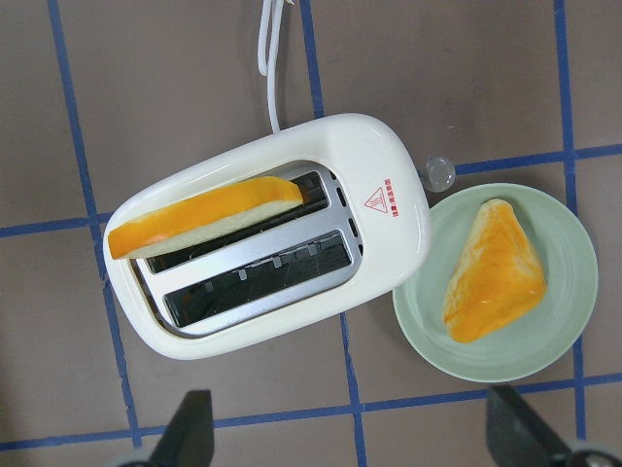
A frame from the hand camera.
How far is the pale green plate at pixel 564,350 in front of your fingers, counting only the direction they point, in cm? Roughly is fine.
28 centimetres
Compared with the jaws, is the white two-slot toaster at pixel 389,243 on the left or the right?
Right
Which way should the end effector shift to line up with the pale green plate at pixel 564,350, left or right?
Right
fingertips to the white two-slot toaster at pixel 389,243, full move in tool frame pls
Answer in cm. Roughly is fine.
Right: 4 centimetres; up: 4 centimetres; forward: 14 centimetres
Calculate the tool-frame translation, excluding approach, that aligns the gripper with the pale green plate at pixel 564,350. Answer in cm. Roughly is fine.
Right: 24 centimetres; down: 9 centimetres
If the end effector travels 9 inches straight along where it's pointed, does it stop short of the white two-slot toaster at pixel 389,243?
No
